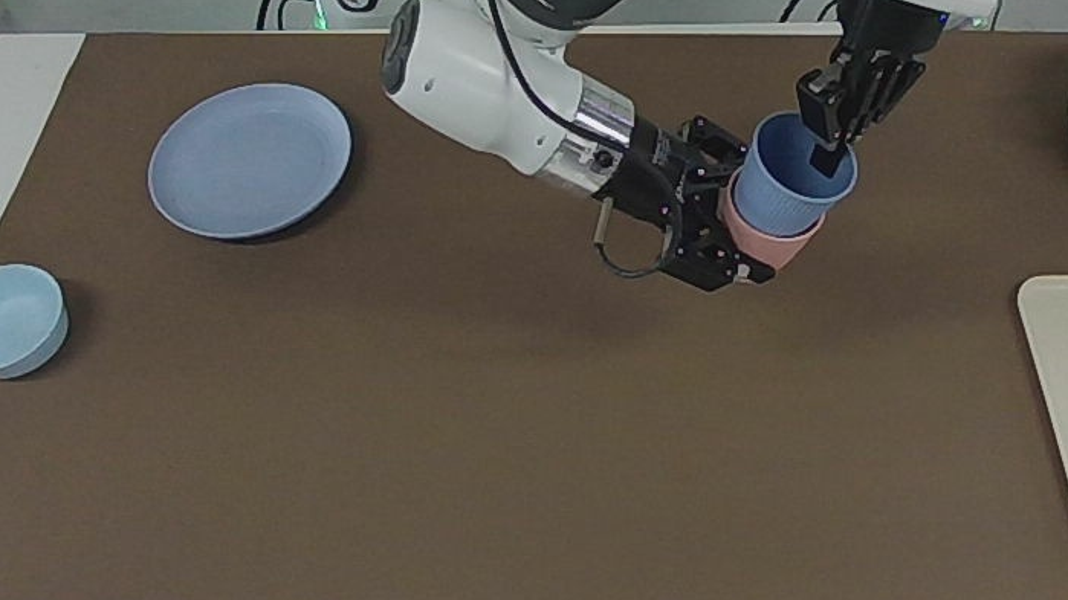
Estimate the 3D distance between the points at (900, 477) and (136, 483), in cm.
72.4
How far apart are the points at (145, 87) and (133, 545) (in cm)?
58.8
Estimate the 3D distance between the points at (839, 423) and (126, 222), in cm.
81.3
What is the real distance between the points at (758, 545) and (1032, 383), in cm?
33.1
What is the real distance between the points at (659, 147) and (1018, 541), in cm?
50.8
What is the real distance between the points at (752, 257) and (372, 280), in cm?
47.0
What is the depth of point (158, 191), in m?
1.054
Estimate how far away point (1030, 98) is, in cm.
118.5
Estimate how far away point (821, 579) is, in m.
0.846
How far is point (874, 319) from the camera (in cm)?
100.1
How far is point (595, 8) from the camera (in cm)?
65.9
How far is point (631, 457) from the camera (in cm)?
90.7
